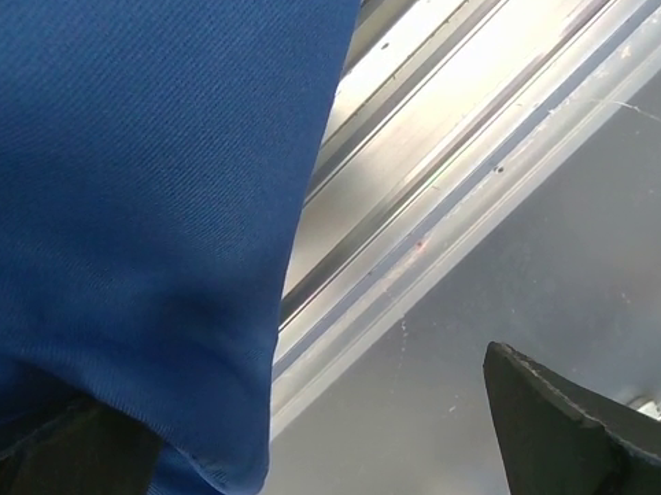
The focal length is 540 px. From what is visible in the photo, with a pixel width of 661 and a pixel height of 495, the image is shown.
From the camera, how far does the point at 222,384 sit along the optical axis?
4.99 inches

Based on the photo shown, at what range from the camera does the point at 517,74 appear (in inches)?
6.01

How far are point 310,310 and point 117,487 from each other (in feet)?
0.25

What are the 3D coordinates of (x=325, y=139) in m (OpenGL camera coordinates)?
(-0.001, 0.027, -0.137)

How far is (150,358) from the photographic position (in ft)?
0.38

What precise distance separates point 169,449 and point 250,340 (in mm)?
36

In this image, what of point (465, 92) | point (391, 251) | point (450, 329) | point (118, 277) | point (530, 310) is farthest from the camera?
point (530, 310)

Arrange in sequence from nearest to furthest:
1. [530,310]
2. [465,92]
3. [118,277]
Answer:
[118,277] → [465,92] → [530,310]

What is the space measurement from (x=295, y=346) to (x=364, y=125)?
0.258 ft

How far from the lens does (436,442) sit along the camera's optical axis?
28.2cm

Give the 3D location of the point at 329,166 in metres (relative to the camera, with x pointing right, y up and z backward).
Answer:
(0.000, 0.021, -0.142)

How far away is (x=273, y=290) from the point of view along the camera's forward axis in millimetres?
128

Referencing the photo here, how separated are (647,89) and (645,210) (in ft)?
0.24

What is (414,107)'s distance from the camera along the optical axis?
14.3cm

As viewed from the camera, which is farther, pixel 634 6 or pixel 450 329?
pixel 450 329

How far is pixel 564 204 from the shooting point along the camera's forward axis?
203 millimetres

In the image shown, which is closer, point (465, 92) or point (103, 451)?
point (103, 451)

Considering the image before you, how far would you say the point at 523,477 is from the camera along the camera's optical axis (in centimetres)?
11.3

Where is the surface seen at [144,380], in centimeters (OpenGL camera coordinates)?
(-4.0, -2.8, -11.5)

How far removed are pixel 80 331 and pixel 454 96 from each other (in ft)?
0.36

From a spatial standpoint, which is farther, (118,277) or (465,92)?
(465,92)

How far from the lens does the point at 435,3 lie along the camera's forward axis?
0.419 feet

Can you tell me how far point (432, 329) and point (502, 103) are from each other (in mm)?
94
